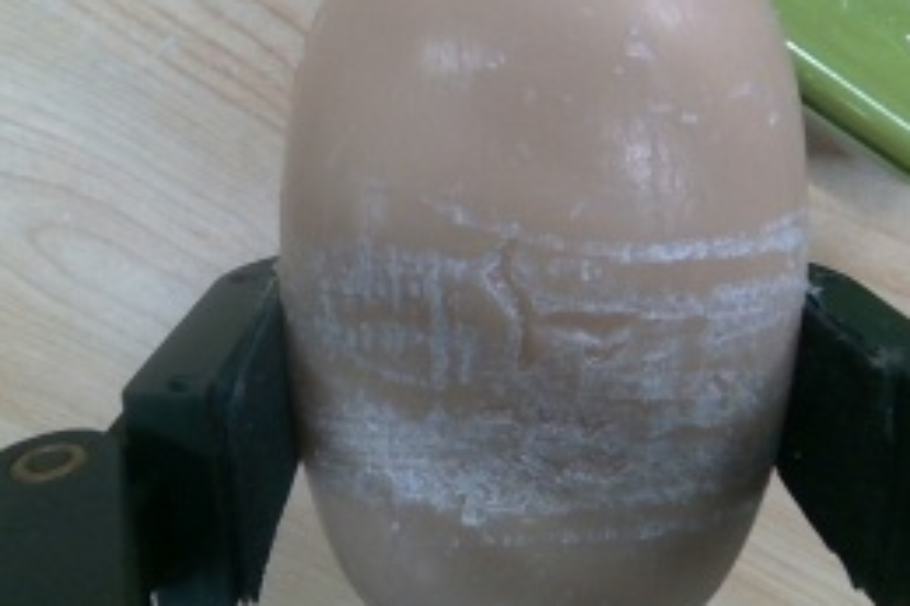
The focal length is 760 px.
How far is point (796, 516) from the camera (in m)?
0.180
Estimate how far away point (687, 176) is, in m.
0.067
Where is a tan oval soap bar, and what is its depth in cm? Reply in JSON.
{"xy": [544, 190], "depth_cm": 6.6}
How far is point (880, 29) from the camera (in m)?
0.134
